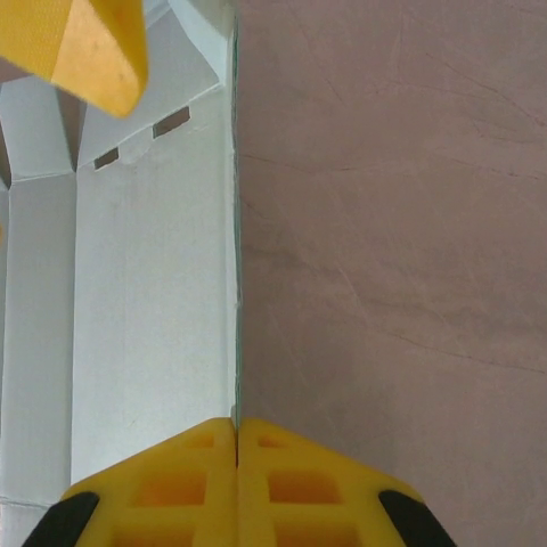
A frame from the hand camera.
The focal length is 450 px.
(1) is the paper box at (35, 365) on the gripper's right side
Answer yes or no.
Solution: no
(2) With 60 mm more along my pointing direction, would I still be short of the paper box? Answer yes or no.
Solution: yes
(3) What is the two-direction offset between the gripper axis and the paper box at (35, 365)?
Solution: 90 mm left; 54 mm down
